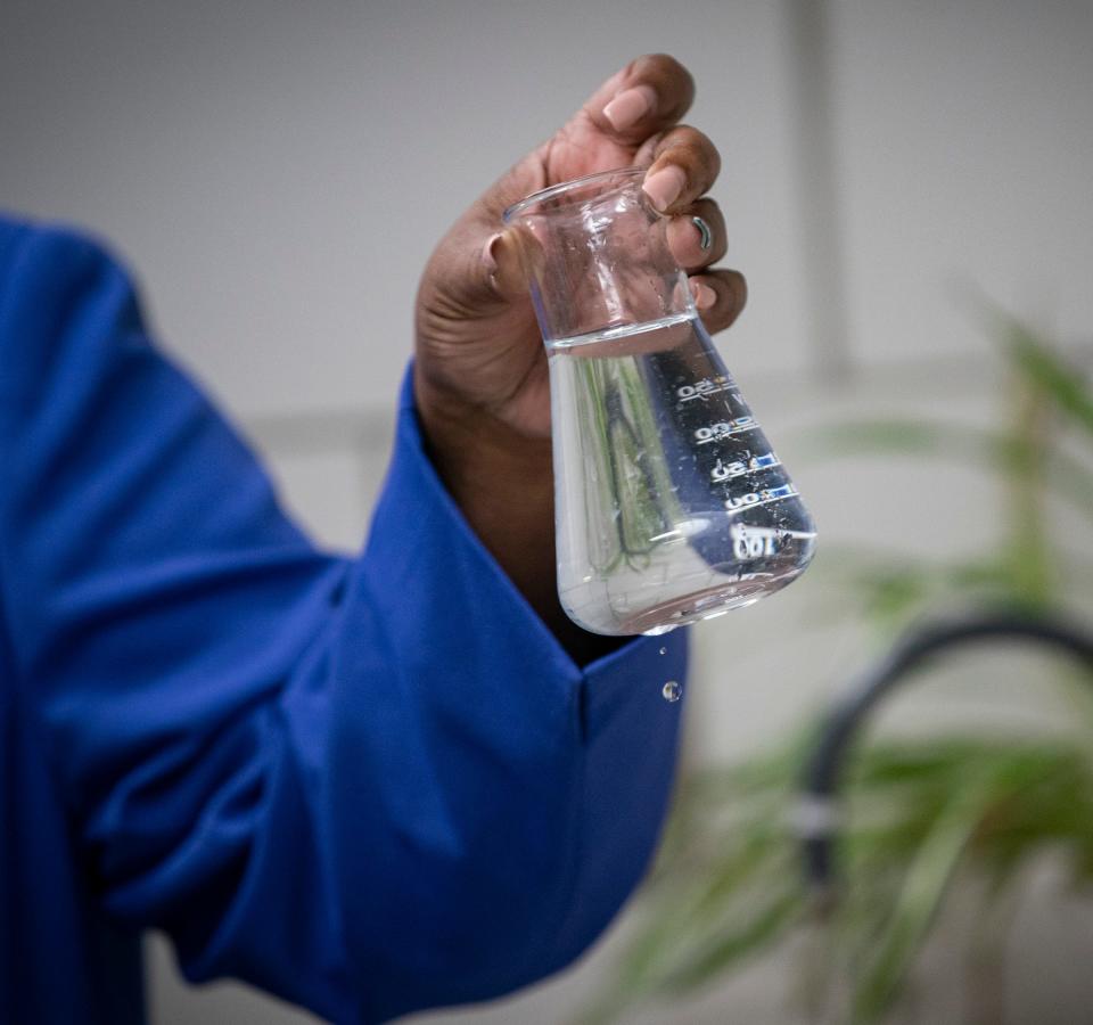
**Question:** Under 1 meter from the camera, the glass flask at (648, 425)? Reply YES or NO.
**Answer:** YES

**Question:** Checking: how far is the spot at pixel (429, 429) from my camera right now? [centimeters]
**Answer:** Depth: 78.8 centimeters.

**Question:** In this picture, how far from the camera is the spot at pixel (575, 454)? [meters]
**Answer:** Depth: 0.622 meters.

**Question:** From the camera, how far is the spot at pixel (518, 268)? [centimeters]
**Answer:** About 65.5 centimeters from the camera.

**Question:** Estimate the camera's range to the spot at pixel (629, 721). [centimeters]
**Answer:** Looks like 78.9 centimeters.

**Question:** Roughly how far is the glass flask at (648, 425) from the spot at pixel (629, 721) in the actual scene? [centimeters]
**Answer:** Looks like 20.4 centimeters.

